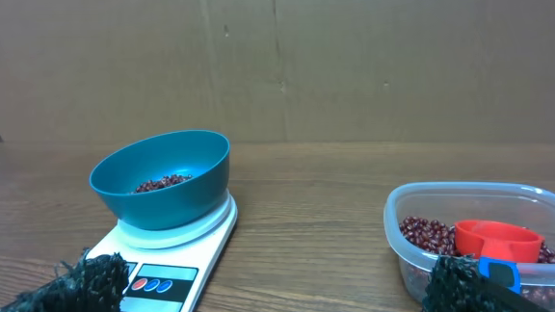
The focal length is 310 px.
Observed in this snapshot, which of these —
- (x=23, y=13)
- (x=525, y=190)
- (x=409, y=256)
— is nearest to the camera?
(x=409, y=256)

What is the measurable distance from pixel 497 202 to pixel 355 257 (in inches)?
6.05

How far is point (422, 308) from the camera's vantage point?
0.28m

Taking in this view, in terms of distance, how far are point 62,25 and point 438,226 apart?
80.1 cm

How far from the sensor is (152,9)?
0.61 meters

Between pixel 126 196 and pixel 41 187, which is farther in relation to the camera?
pixel 41 187

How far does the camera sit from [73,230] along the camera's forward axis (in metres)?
0.45

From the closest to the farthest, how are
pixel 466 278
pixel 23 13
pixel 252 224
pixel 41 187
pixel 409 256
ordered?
pixel 466 278 → pixel 409 256 → pixel 252 224 → pixel 41 187 → pixel 23 13

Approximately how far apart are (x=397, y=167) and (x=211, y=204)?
31.0cm

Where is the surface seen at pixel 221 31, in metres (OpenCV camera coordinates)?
(-0.106, -0.236, 0.592)

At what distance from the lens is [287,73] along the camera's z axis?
594 millimetres

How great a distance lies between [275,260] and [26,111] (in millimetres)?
813

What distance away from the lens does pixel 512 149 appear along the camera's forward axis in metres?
0.52

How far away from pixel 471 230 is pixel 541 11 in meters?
0.39

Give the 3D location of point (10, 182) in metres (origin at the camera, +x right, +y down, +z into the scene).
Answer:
(-0.532, 0.053, 0.621)

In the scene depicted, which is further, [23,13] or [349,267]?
[23,13]

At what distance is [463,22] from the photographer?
49.0 centimetres

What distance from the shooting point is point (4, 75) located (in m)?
0.77

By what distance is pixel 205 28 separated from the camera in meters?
0.60

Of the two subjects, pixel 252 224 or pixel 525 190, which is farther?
pixel 252 224

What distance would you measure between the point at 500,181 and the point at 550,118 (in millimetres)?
186

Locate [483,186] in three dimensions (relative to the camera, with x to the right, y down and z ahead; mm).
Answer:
(207, 31, 309)

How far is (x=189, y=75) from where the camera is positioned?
646mm
